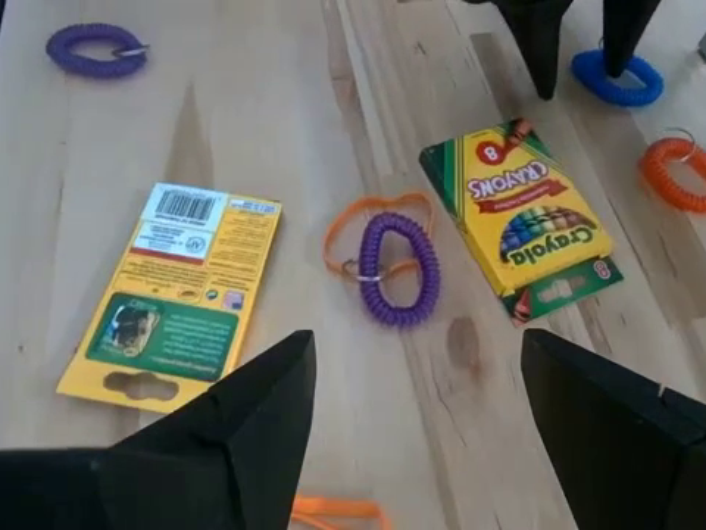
What up/down adjustment of the end effector, in its own frame, centers it on the blue coil at (587, 65) in m?
Up: 0.067 metres

With a tolerance of 0.03 metres, is the gripper pointed at the purple coil at (400, 317)?
No

In the end effector's frame, what displacement reaches the orange coil at (672, 149) in m?
Right: 0.167 metres, up: 0.018 metres, forward: 0.203 metres

Determine if the end effector, advanced 0.2 metres along its pointing direction, would still be short of the purple coil at (400, 317).
No

The blue coil at (587, 65) is to the right of the end effector, true?
Yes

Is the yellow-and-green crayon box at (539, 240) on the left or right of the gripper as seen in the photo?
Right

